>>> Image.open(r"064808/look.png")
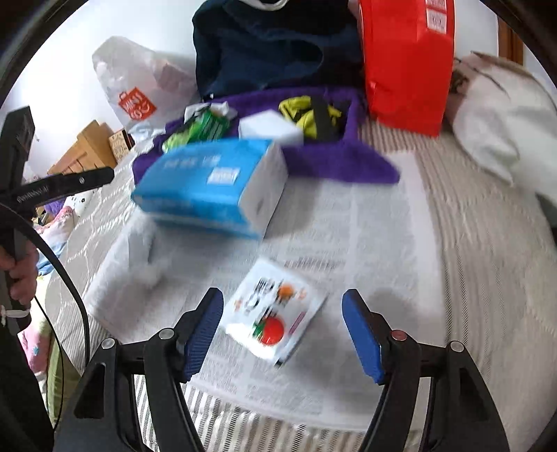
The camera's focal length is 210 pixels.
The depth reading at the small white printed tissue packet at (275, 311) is 0.15 meters.
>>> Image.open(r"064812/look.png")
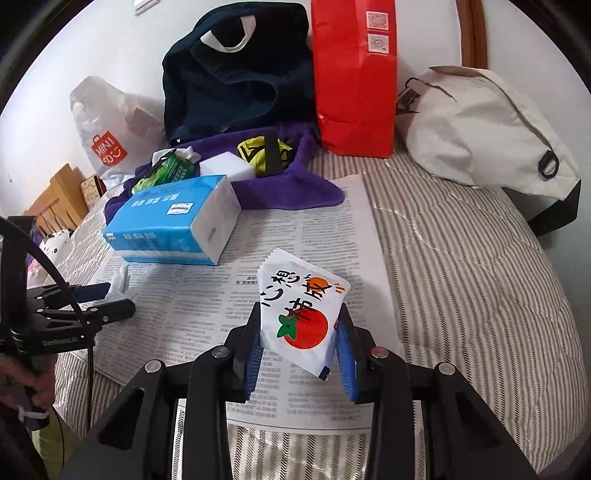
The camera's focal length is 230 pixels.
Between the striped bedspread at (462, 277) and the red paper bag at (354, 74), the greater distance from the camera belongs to the red paper bag.
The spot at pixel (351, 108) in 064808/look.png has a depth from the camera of 0.24 meters.
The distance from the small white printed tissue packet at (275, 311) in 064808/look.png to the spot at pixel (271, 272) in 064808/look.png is 0.03 meters.
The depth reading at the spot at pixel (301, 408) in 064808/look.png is 0.11 meters.
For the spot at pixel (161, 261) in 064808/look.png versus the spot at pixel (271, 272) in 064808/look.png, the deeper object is the spot at pixel (161, 261) in 064808/look.png.
